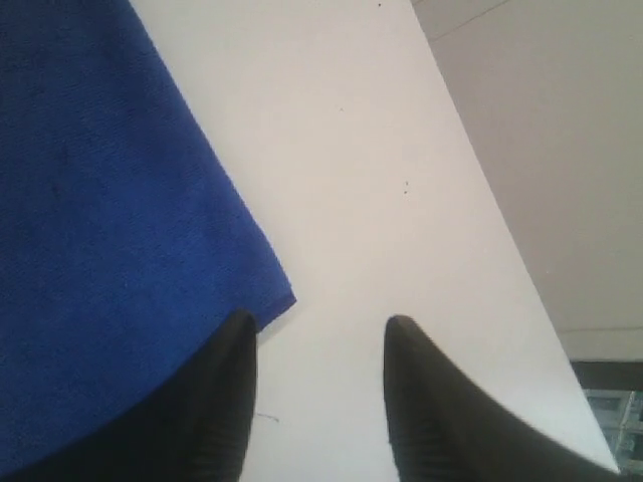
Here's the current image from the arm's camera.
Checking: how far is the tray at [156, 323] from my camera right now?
I don't see the tray anywhere in the frame.
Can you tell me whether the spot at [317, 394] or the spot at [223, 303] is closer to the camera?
The spot at [223, 303] is closer to the camera.
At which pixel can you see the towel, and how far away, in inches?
[112, 232], 6.5 inches
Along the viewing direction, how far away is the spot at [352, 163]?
Estimated at 10.7 inches.
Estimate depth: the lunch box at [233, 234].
I'd need a view that shows the lunch box, and this one doesn't.
